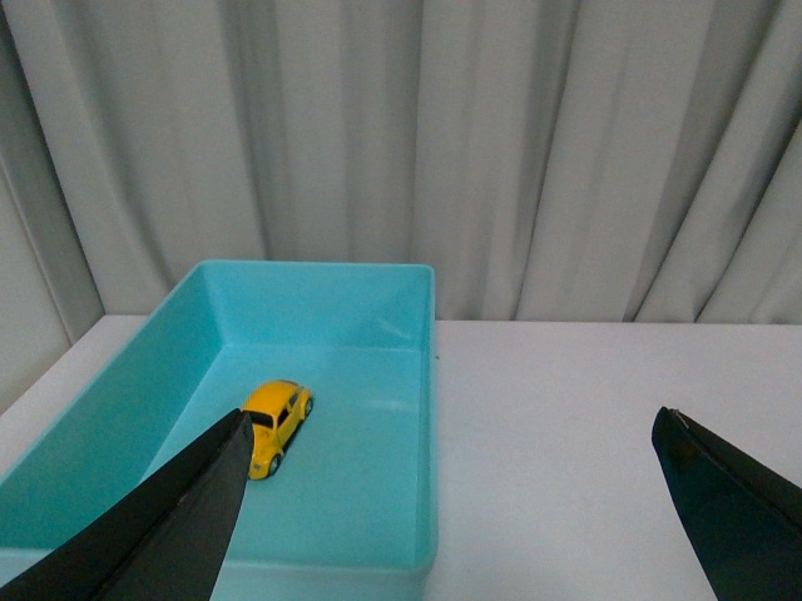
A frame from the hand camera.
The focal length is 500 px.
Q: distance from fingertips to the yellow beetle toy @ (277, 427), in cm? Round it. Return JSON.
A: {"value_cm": 30}
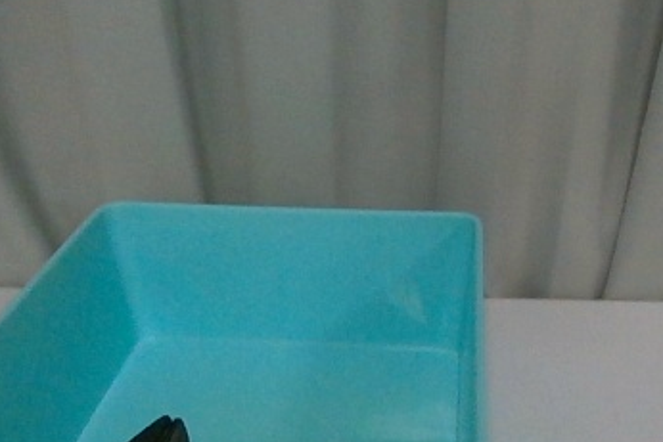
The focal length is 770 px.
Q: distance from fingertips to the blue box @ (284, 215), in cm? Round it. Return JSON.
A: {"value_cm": 38}
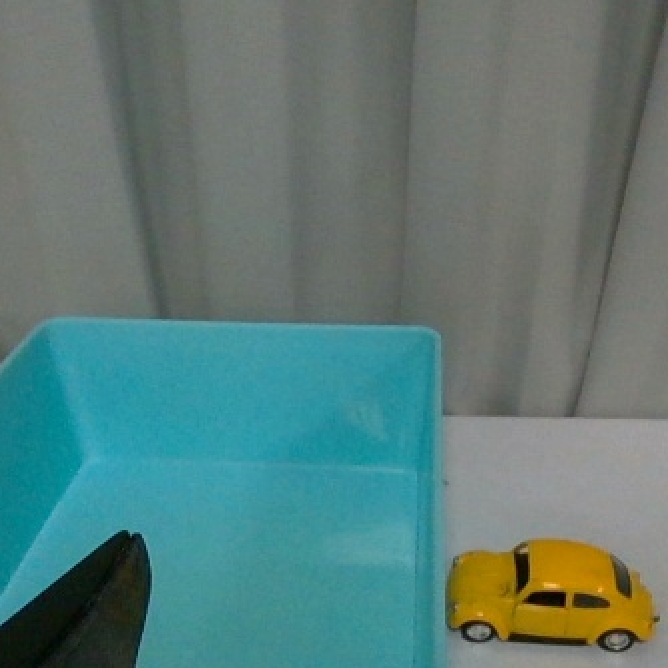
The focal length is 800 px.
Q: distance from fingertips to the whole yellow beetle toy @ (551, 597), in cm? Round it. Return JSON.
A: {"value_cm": 31}
